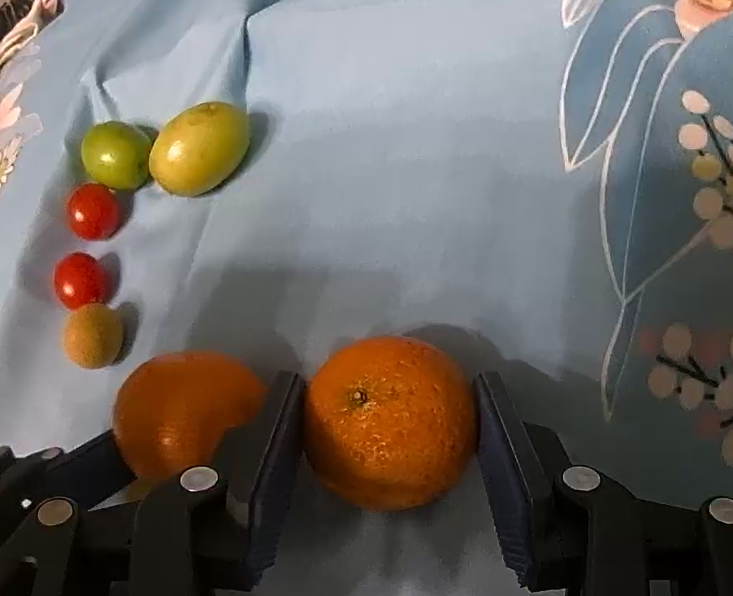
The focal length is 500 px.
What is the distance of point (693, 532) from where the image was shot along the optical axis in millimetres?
66

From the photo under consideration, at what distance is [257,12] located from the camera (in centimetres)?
20.6

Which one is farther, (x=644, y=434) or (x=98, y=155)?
(x=98, y=155)

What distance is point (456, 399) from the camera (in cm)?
10.5

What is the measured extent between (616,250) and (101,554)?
139 mm

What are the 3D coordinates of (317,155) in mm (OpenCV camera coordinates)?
(-20, -55, 191)

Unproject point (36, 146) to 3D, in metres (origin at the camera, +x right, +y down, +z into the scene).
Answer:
(-0.247, -0.105, 0.302)

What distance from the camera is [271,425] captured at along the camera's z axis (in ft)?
0.325

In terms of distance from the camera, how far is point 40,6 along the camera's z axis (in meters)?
0.487

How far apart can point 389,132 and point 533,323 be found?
0.305 ft

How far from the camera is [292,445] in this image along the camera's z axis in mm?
103

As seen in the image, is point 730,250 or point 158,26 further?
point 158,26

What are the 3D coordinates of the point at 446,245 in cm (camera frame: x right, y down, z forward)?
(2.5, -1.6, 15.4)

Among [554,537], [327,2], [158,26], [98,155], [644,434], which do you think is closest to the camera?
[554,537]

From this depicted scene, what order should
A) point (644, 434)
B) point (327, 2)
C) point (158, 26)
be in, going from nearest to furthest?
point (644, 434), point (327, 2), point (158, 26)

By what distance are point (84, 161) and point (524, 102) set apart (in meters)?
0.206

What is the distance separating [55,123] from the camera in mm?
304

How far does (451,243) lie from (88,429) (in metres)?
0.158

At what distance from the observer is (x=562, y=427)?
0.392ft

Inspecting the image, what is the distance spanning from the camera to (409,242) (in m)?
0.160

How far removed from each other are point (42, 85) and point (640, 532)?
0.493 m

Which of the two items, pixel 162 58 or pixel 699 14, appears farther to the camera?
pixel 162 58

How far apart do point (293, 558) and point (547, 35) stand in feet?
0.640
